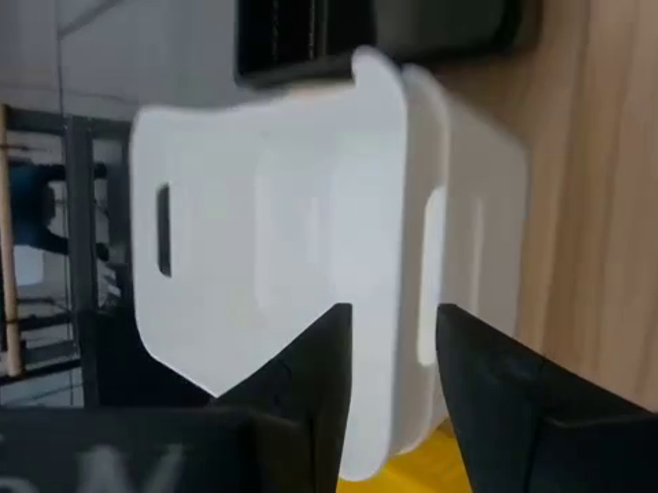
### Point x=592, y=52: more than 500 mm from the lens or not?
no

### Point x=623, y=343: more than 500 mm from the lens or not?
no

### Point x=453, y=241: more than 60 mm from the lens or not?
yes

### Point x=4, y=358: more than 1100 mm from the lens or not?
yes

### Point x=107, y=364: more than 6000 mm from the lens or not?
no

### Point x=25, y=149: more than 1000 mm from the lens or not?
yes

